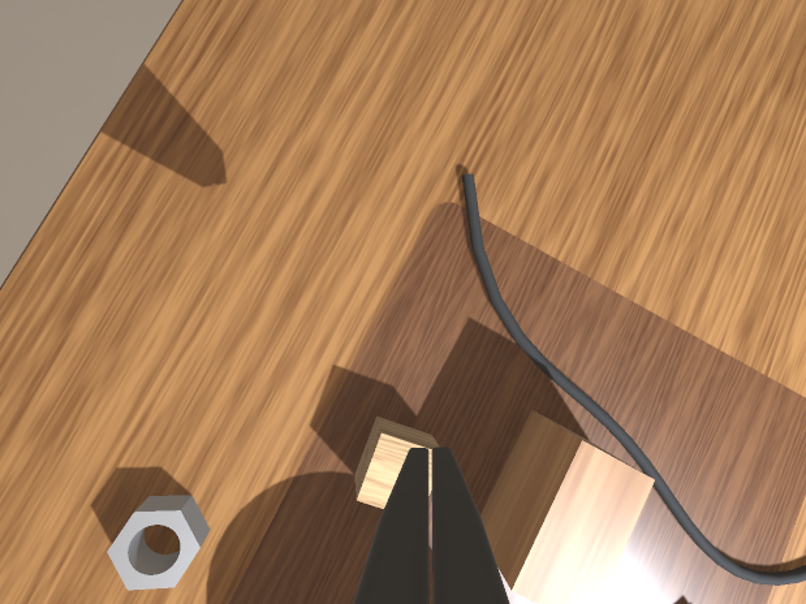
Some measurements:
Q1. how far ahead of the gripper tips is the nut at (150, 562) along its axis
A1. 6.6cm

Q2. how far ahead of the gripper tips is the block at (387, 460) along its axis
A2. 7.2cm

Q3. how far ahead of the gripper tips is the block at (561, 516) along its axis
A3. 5.6cm

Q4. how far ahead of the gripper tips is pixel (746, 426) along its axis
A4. 13.7cm

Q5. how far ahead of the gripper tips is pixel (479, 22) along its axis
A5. 15.6cm

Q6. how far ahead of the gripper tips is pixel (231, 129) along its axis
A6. 12.0cm

